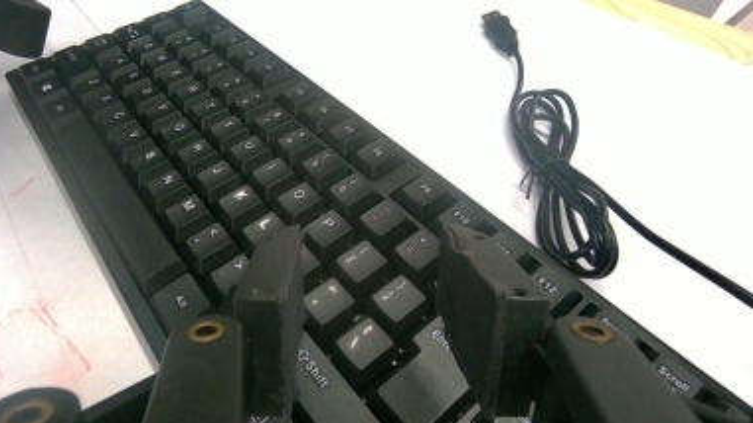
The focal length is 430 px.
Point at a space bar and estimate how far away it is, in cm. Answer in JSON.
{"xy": [155, 263], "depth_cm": 15.6}
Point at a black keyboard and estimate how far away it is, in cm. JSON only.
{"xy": [206, 151], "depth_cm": 18.9}
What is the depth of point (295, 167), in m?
0.19
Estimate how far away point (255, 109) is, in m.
0.21
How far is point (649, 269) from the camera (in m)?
0.17
